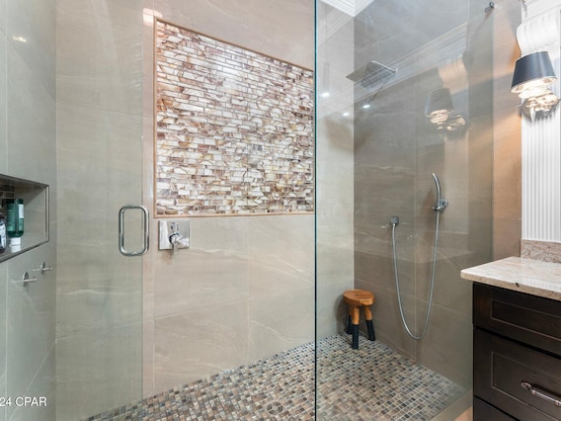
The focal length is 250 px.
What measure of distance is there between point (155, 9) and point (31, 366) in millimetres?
2046

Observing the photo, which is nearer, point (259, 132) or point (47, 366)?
point (47, 366)

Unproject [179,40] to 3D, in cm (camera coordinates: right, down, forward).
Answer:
(-69, -117, 172)

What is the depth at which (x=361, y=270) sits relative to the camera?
174 centimetres

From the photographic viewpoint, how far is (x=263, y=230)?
2060 mm

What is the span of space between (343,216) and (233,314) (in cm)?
114

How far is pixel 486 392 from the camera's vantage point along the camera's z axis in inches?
40.5

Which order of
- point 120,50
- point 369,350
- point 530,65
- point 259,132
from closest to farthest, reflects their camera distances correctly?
point 530,65, point 120,50, point 369,350, point 259,132

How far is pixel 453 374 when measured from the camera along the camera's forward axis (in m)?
1.53

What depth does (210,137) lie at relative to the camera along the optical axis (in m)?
1.84

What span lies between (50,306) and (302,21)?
2.70 metres

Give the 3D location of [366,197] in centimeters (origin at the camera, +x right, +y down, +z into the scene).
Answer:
(60, -9, 167)

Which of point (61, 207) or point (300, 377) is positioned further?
point (300, 377)

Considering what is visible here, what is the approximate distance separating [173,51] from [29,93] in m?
0.92

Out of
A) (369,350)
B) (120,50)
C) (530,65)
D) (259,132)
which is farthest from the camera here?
(259,132)

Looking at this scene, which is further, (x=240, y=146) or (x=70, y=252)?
(x=240, y=146)

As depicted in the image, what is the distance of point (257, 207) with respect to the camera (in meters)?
2.04

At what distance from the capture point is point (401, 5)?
5.47 feet

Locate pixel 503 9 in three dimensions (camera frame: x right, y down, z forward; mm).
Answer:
(1300, -1172, 1377)

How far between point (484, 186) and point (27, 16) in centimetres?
243

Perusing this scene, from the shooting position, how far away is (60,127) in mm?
1342

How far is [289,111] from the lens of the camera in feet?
7.11

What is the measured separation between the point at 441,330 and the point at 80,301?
7.20ft
